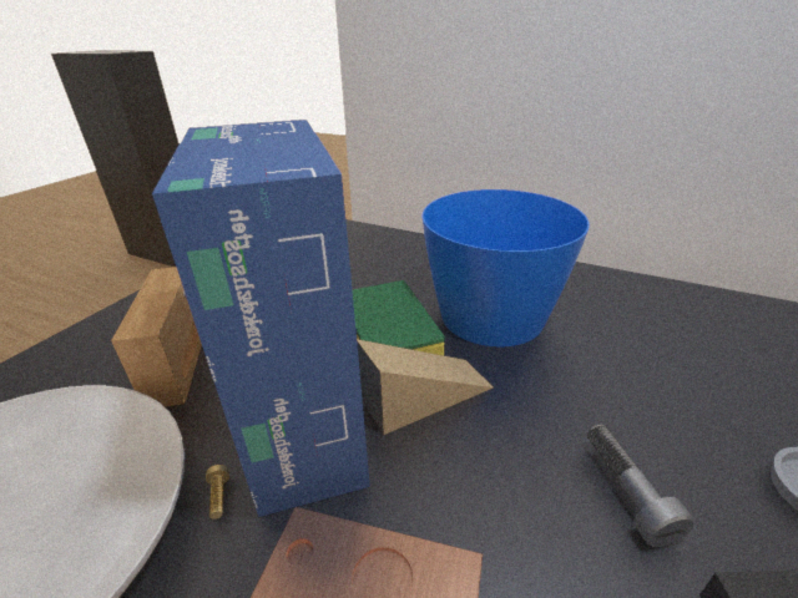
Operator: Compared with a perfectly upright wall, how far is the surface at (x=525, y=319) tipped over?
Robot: 12 deg
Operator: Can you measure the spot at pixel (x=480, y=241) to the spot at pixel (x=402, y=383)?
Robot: 237 mm
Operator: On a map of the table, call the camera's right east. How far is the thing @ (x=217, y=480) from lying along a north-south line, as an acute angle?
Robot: 16 deg
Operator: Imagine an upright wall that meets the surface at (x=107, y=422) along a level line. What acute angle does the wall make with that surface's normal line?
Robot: 23 deg
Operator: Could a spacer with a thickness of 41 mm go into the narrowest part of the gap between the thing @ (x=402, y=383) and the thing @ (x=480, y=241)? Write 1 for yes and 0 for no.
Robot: 0
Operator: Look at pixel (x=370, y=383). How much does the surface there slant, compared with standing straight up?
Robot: 0 deg
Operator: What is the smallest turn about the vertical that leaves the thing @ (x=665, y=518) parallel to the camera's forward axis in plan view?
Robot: 11 deg
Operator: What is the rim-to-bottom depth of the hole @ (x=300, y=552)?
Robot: 4 mm
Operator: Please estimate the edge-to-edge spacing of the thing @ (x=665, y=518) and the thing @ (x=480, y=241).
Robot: 117 mm
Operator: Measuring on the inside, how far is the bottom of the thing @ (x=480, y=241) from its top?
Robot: 112 mm
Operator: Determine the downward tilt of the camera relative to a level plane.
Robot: 32 deg
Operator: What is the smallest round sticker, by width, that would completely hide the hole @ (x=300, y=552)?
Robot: 15 mm
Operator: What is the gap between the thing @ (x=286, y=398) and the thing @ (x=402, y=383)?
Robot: 12 mm
